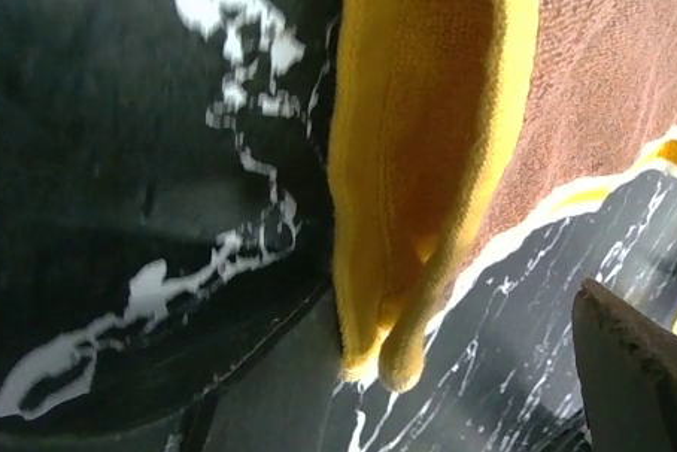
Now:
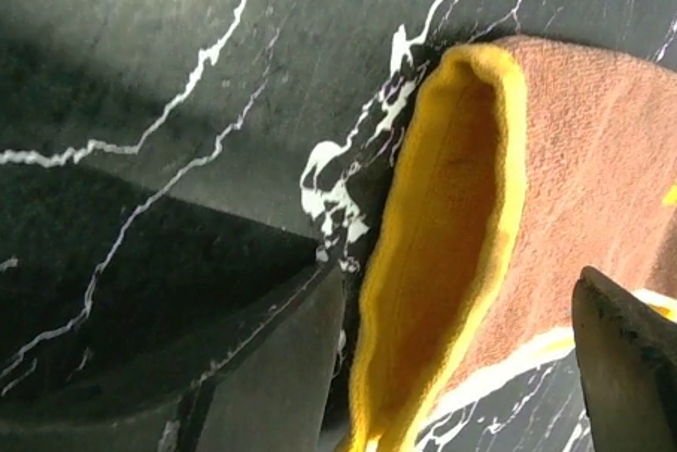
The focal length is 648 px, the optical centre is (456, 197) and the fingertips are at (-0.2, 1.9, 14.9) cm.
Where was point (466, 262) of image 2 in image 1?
[465, 112]
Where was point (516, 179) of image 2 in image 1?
out of view
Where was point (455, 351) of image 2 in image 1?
[464, 235]
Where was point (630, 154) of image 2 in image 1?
out of view
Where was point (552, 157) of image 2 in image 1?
out of view
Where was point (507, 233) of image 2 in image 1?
[516, 76]
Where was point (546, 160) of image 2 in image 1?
out of view
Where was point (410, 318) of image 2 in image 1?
[401, 187]
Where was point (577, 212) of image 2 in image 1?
[608, 37]
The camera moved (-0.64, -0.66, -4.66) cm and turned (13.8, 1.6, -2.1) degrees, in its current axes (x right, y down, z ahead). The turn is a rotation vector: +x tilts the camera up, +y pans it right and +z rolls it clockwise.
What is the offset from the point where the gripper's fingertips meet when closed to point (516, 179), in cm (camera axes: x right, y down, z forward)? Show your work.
In image 1: out of view, so can't triangulate
Depth ≈ 15.6 cm
Right of the camera = (x − centre x) × depth / focal length = (516 − 456) × 15.6 / 648 = 1.4 cm
Down from the camera = (y − centre y) × depth / focal length = (179 − 197) × 15.6 / 648 = -0.4 cm
Offset = (right, down, depth) − fingertips = (1.4, -0.4, 15.6) − (-0.2, 1.9, 14.9) = (1.6, -2.3, 0.7) cm
Would the fingertips close on that exact spot? no
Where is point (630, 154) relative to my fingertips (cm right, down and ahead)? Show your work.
In image 1: out of view, so can't triangulate
Depth ≈ 24.9 cm
Right of the camera = (x − centre x) × depth / focal length = (630 − 456) × 24.9 / 648 = 6.7 cm
Down from the camera = (y − centre y) × depth / focal length = (154 − 197) × 24.9 / 648 = -1.7 cm
Offset = (right, down, depth) − fingertips = (6.7, -1.7, 24.9) − (-0.2, 1.9, 14.9) = (6.9, -3.6, 10.0) cm
Would the fingertips close on that exact spot? no
